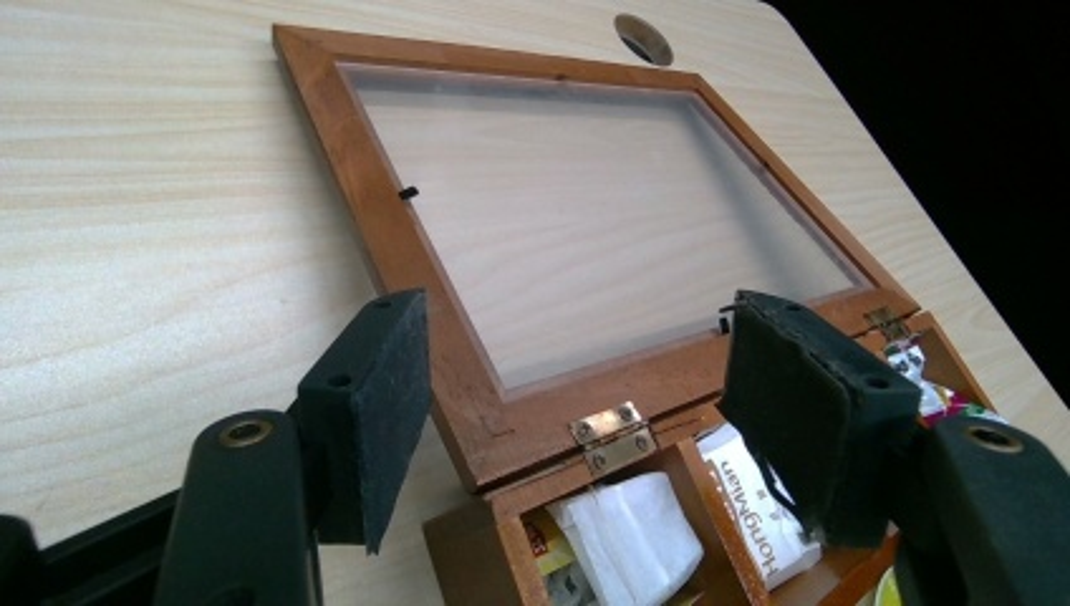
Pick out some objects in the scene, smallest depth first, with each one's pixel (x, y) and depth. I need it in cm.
1. white tissue packet: [634, 544], 14.5 cm
2. yellow packet: [551, 551], 14.6 cm
3. white tissue packet: [773, 536], 18.0 cm
4. colorful candy wrapper: [937, 402], 24.5 cm
5. wooden box: [576, 236], 25.5 cm

